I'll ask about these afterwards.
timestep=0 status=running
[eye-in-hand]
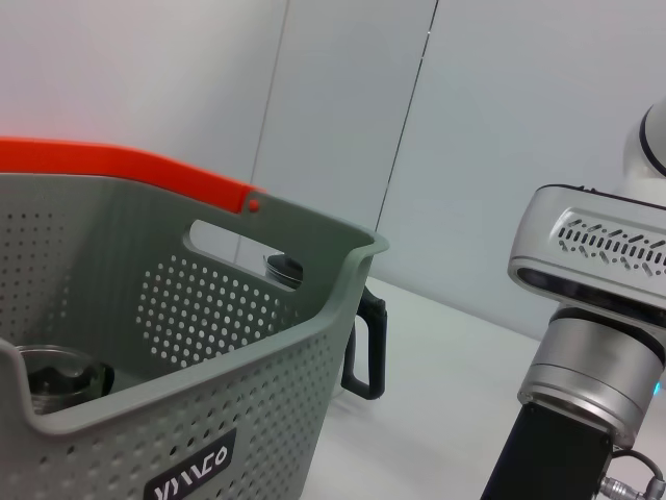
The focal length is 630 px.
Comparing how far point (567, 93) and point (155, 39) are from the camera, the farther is point (567, 93).
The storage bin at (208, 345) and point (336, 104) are 41.4 cm apart.
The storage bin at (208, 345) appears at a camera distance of 50.5 cm.
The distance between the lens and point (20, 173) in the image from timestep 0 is 44.3 cm.
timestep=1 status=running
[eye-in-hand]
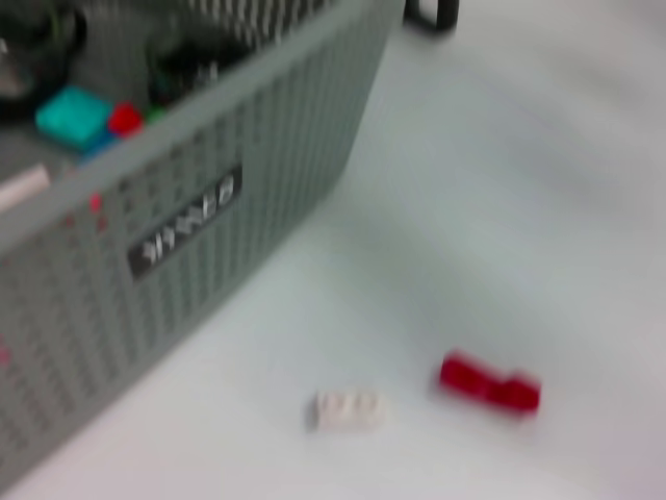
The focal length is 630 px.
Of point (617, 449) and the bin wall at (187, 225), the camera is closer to the bin wall at (187, 225).
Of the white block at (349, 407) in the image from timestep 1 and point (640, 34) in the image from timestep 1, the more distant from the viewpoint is point (640, 34) in the image from timestep 1.
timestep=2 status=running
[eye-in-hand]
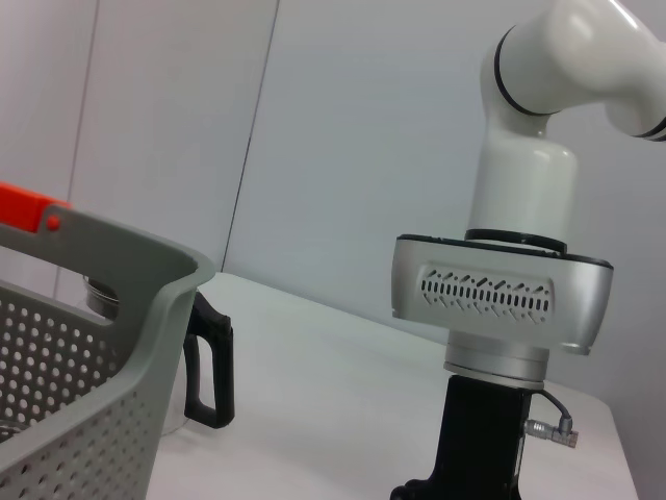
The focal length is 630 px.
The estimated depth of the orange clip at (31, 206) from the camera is 39.0 cm.
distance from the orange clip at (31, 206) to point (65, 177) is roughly 20.5 cm
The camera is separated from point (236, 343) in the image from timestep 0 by 49.2 cm.
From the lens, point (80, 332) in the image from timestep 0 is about 52.0 cm away.
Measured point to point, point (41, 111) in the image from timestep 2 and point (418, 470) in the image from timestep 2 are 44.5 cm apart.
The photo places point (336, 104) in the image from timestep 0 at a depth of 80.6 cm.
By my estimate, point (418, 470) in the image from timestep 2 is 56.3 cm from the camera.
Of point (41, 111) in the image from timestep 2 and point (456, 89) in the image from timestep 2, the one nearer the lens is point (41, 111) in the image from timestep 2.
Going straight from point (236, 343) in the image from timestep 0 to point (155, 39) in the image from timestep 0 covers 25.5 cm.
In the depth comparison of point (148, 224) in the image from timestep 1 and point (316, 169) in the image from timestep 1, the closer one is point (148, 224) in the image from timestep 1.
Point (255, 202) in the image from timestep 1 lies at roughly 27.5 cm from the camera.
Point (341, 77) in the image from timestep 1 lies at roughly 28.1 cm from the camera.
